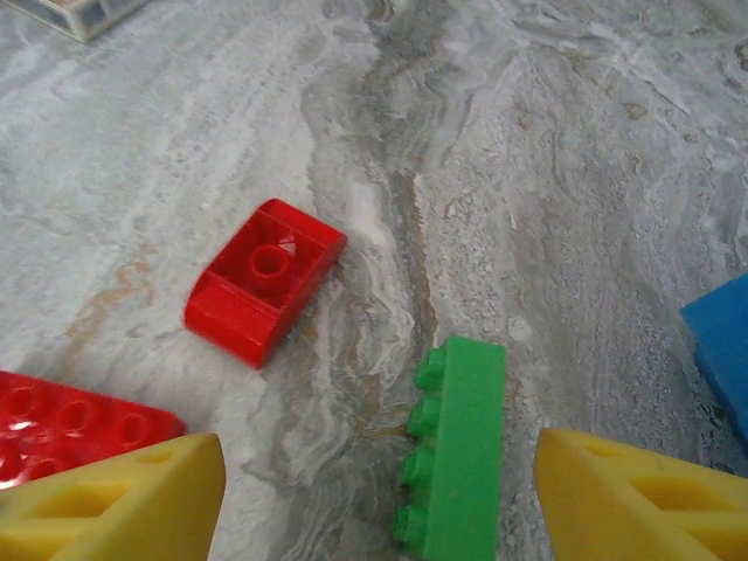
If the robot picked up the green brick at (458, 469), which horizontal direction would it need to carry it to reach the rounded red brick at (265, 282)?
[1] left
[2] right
1
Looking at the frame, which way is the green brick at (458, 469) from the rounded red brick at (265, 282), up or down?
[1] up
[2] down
2
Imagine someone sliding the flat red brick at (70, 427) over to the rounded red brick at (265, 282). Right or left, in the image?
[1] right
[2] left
1
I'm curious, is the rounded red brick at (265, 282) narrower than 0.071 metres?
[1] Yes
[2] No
1
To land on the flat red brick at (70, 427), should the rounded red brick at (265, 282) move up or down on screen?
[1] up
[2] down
2
